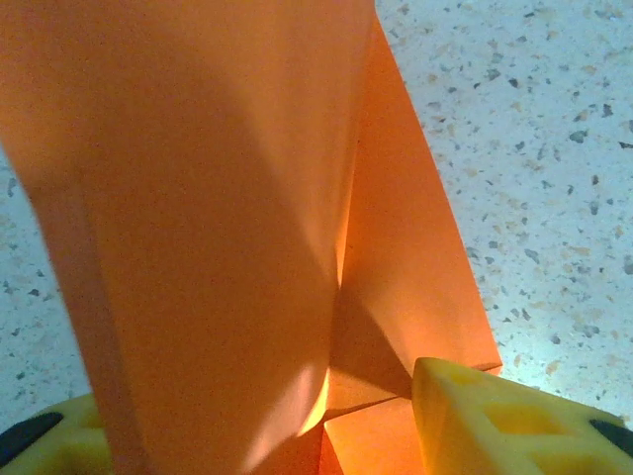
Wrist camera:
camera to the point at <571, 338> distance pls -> Approximately 9.3 cm.
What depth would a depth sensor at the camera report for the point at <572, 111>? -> Approximately 9.7 cm.
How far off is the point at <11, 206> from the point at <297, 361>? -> Approximately 8.7 cm.
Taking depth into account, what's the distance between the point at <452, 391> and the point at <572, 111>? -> Approximately 7.7 cm.
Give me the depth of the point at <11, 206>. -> Approximately 10.2 cm.
